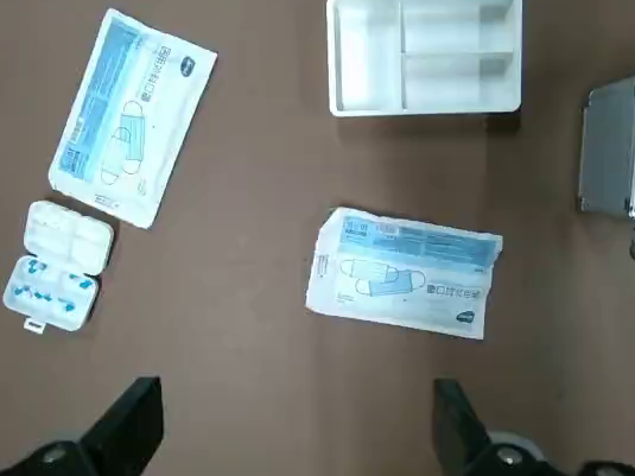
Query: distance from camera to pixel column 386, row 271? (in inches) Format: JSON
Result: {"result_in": 24.0}
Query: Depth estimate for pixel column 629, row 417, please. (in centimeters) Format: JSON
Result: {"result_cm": 64.4}
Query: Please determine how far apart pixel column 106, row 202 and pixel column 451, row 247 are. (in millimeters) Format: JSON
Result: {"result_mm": 460}
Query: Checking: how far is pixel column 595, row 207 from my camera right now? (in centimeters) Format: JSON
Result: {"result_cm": 56.0}
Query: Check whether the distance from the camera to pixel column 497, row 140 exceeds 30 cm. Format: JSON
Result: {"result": true}
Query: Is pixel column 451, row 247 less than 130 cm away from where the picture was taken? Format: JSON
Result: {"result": true}
